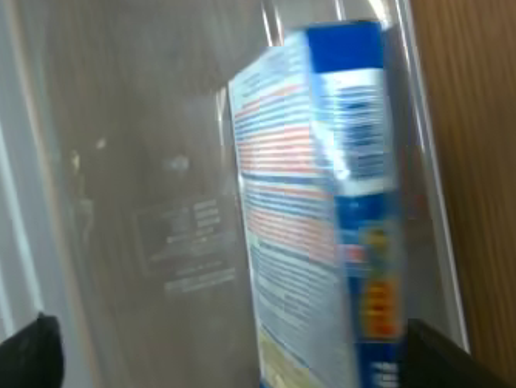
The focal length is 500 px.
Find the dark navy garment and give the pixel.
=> I can't answer that: there isn't a dark navy garment in the photo.
Locate any container and estimate the distance from the camera (centimetres).
=> (141,130), 22.9cm
